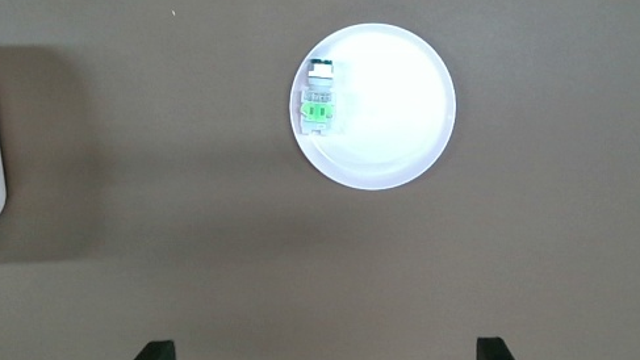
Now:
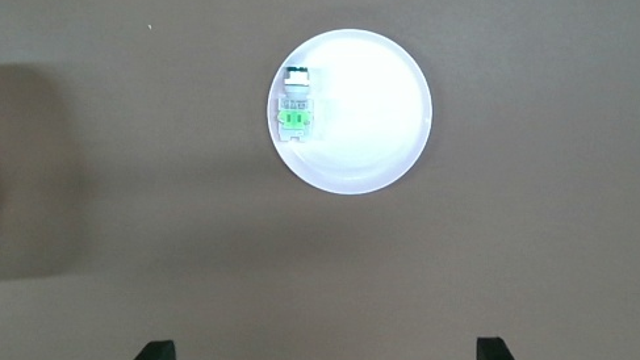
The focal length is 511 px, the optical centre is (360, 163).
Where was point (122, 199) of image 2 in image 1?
[139, 185]
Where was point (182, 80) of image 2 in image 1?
[204, 68]
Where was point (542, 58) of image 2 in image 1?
[568, 60]
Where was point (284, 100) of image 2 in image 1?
[307, 92]
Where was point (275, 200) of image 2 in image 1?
[293, 192]
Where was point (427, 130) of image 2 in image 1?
[450, 128]
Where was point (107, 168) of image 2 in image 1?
[124, 154]
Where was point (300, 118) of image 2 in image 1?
[323, 112]
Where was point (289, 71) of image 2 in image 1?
[314, 63]
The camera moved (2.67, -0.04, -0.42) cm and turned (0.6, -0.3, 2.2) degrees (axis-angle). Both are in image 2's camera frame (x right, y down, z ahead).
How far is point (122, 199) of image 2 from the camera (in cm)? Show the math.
Same point in image 1: (139, 185)
Lens distortion: small
Without the rotation = (139, 185) rotated by (-0.6, 0.3, -2.2) degrees = (143, 199)
Parallax in x = 143 - 122 = 21 px
Pixels from centre = 143 - 360 = -217 px
Depth = (focal length · move right - pixels from centre · move ahead) / parallax = (511 · 2.67 - (-217) · (-0.42)) / 21 = (1364.37 - 91.14) / 21 = 1273.23 / 21 = 60.6 cm
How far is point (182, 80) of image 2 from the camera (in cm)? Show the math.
Same point in image 1: (204, 68)
Lens distortion: small
Without the rotation = (204, 68) rotated by (-0.6, 0.3, -2.2) degrees = (204, 80)
Parallax in x = 204 - 182 = 22 px
Pixels from centre = 204 - 360 = -156 px
Depth = (focal length · move right - pixels from centre · move ahead) / parallax = (511 · 2.67 - (-156) · (-0.42)) / 22 = (1364.37 - 65.52) / 22 = 1298.85 / 22 = 59.0 cm
